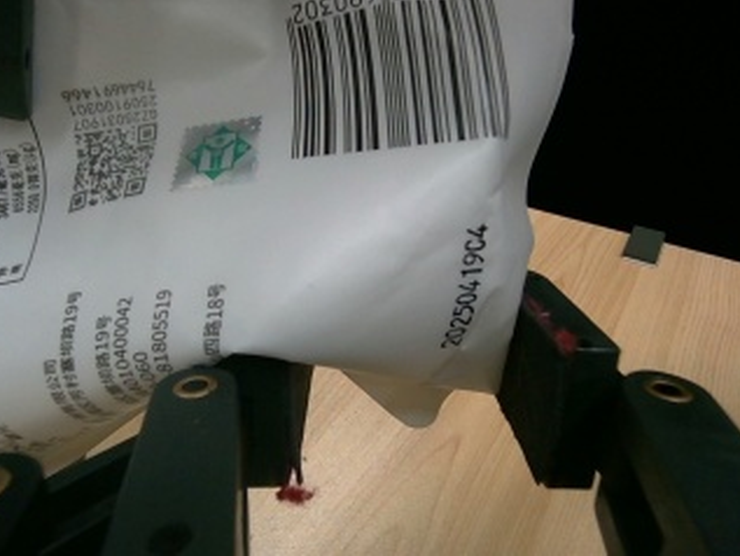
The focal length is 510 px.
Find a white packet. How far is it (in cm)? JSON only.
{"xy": [278, 258], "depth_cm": 6.7}
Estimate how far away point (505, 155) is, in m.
0.066
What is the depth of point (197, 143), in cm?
7.3
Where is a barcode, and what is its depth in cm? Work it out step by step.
Pixel: (400, 80)
Edges: (295, 80), (502, 67)
Apparent span = √((502 - 295)² + (80 - 67)²) = 207 px
Real span ≈ 2.8 cm
Depth = focal length · real span / apparent span = 510 · 2.8 / 207 = 6.9 cm
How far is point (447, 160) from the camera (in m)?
0.065
